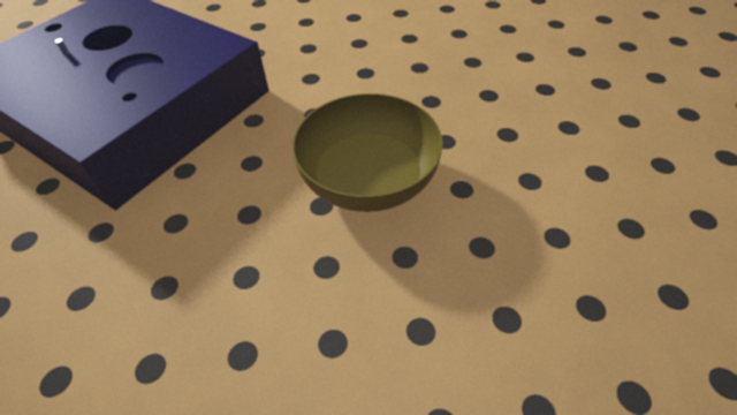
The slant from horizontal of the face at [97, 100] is 0 deg.
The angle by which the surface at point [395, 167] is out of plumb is 90 deg.
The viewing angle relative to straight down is 39 deg.
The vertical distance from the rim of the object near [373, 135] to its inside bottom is 1.0 inches.
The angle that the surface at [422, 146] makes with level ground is 52 deg.
